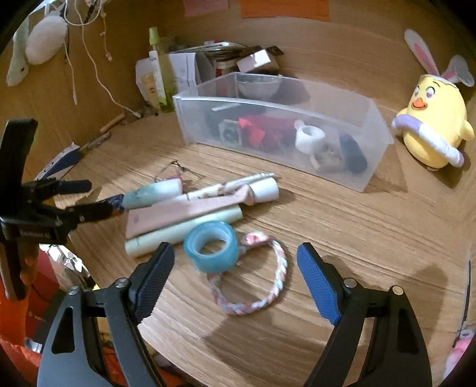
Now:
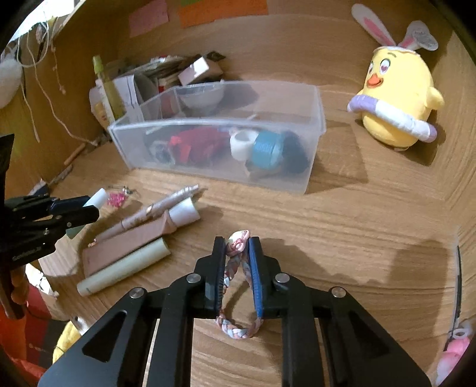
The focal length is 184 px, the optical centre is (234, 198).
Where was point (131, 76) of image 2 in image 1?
[192, 53]
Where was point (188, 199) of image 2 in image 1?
[270, 180]
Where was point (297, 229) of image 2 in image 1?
[358, 221]
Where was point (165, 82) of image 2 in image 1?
[225, 66]
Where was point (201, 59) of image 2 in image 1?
[263, 51]
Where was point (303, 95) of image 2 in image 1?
[359, 105]
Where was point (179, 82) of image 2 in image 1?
[238, 68]
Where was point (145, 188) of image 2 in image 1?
[208, 163]
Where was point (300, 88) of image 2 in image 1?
[357, 98]
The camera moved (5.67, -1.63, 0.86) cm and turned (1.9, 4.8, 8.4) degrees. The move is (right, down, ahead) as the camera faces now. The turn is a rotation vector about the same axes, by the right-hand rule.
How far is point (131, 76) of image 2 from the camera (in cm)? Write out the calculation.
Same point in image 1: (192, 53)
Lens distortion: too large to triangulate
Depth by eye ≈ 25.3 cm
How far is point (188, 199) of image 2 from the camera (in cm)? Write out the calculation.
Same point in image 1: (270, 180)
Lens distortion: small
Without the rotation = (270, 180) rotated by (-1.9, -4.8, -8.4) degrees = (252, 182)
Shift in x = 252 - 188 = 64 px
Pixels from centre = 252 - 234 = 18 px
Depth = (focal length * move right - pixels from centre * move ahead) / shift = (184 * 5.67 - 18 * 0.86) / 64 = (1043.28 - 15.48) / 64 = 1027.8 / 64 = 16.1 cm
